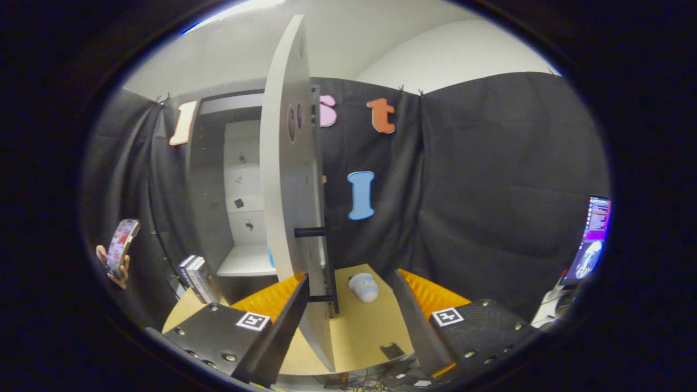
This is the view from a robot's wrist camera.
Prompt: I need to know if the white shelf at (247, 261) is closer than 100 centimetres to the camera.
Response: yep

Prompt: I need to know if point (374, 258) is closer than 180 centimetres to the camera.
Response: yep

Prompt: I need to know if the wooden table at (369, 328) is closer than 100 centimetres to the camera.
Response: yep

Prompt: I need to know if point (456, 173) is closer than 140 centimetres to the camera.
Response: yep

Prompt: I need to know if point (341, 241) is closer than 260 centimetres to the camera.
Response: yep

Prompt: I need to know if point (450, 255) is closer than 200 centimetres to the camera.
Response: yep

